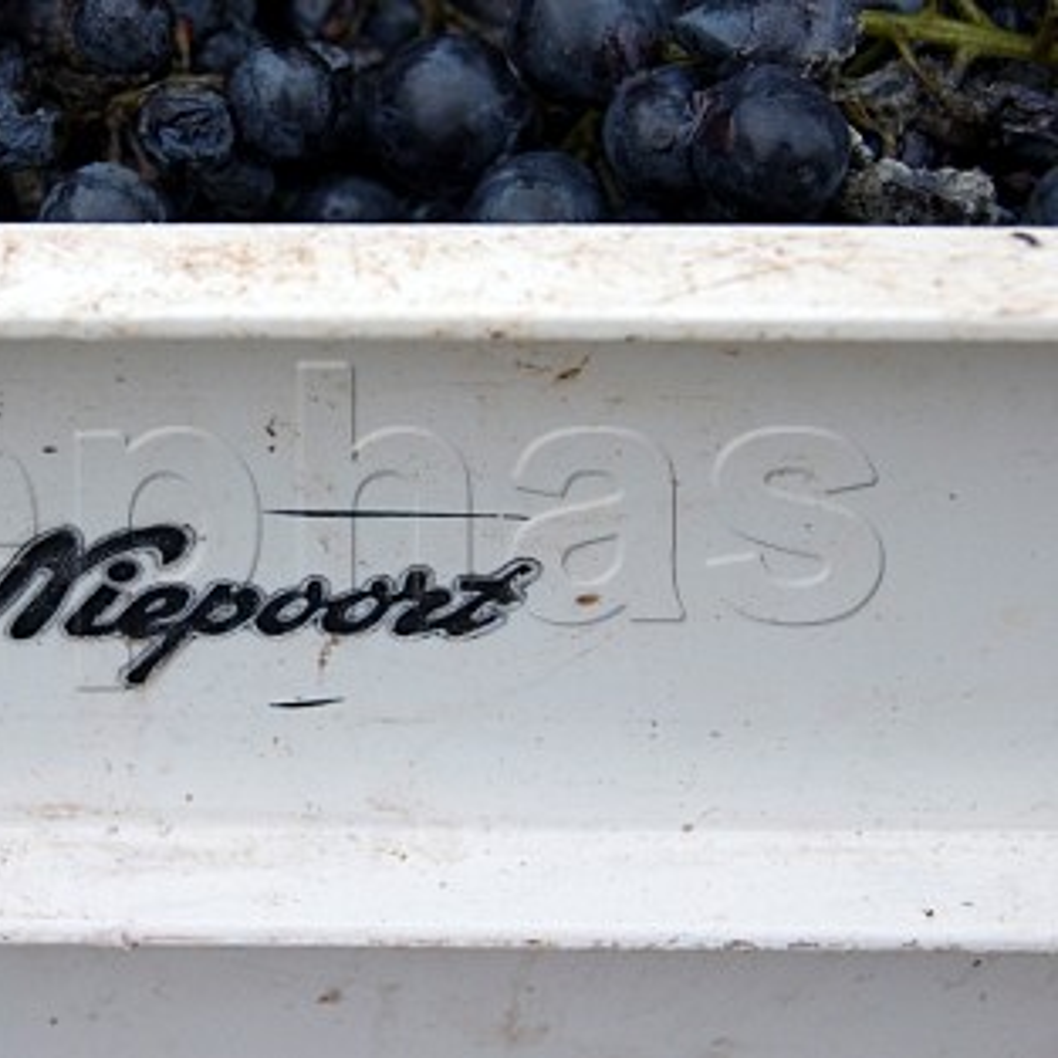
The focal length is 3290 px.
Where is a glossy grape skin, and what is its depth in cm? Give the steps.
Position in the image: (768, 147)
Edge pixels: (704, 96), (833, 194)
Span in the image = sqrt((833 - 704)^2 + (194 - 96)^2) = 162 px
Physical span: about 1.6 cm
Depth = focal length * physical span / span in the image = 3290 * 1.6 / 162 = 32.5 cm
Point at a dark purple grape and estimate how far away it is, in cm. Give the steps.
Position in the image: (444, 113)
Edge pixels: (380, 160), (508, 69)
Span in the image = sqrt((508 - 380)^2 + (160 - 69)^2) = 157 px
Physical span: about 1.6 cm
Depth = focal length * physical span / span in the image = 3290 * 1.6 / 157 = 33.5 cm
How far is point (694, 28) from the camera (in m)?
0.33
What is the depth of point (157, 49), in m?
0.34
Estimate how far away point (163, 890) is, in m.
0.32
